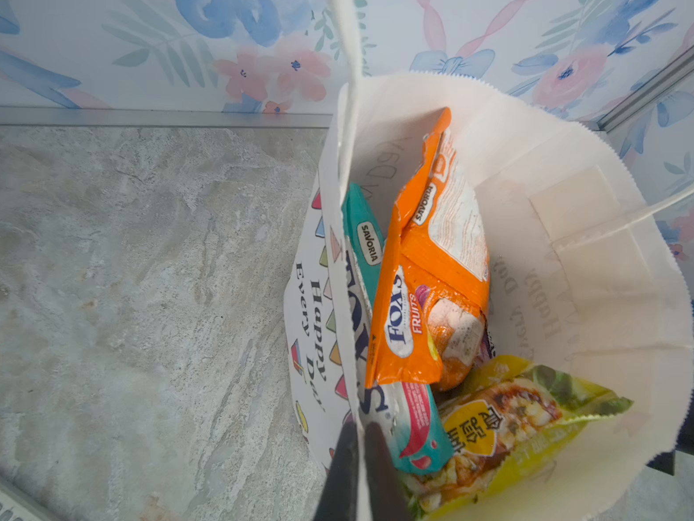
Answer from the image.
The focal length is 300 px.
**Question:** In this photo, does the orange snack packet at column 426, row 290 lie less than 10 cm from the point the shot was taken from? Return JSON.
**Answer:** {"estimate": false}

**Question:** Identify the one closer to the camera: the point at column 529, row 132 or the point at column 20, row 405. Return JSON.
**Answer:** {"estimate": "point at column 529, row 132"}

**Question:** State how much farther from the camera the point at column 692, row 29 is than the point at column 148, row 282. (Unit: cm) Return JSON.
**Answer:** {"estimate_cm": 16.5}

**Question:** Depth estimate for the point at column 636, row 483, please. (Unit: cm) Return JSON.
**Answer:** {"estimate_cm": 38.8}

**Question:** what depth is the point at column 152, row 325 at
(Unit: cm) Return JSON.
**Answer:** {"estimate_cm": 31.6}

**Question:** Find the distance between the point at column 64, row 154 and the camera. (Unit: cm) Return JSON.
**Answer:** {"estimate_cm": 34.9}

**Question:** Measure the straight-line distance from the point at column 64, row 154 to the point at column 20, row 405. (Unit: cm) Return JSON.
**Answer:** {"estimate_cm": 23.9}

